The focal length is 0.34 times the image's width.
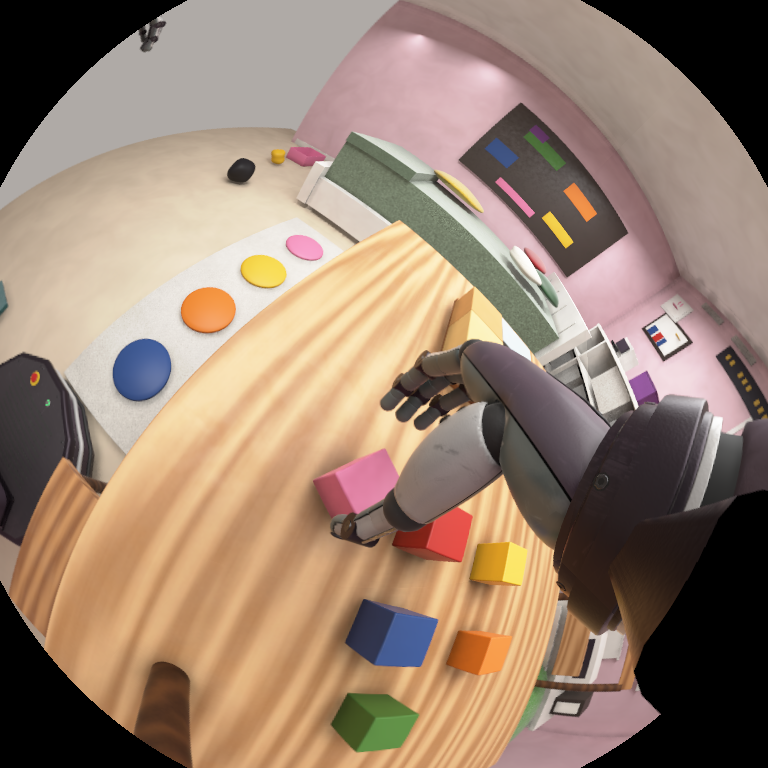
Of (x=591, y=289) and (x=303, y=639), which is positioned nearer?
(x=303, y=639)

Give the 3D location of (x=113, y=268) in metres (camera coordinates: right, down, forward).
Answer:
(-1.373, -0.586, 0.702)

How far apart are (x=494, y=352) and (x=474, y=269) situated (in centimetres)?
199.1

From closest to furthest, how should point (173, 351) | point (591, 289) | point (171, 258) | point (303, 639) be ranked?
point (303, 639) → point (173, 351) → point (171, 258) → point (591, 289)

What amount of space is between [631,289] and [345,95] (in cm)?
465.8

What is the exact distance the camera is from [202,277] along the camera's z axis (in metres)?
1.001

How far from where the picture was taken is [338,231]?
1.860 m

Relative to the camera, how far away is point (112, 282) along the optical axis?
2.262 ft

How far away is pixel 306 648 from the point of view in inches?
5.47

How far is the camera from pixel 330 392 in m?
0.281

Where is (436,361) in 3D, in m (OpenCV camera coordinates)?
(0.032, -0.014, 0.156)

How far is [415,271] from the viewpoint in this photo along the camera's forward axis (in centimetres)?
52.8

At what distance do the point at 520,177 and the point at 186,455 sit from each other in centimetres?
357.1

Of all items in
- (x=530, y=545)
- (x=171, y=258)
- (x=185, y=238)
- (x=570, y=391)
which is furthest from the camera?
(x=185, y=238)

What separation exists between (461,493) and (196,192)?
229.1cm

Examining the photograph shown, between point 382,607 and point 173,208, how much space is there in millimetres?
2115

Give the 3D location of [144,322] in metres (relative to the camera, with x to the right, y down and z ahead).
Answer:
(-1.024, -0.263, 0.754)

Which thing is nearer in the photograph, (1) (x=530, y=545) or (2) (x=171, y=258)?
(1) (x=530, y=545)

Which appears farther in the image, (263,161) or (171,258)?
(263,161)

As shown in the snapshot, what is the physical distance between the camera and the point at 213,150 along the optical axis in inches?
57.83

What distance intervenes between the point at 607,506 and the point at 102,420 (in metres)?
1.174

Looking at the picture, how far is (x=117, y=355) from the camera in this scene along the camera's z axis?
0.639m

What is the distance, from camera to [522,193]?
2188 mm
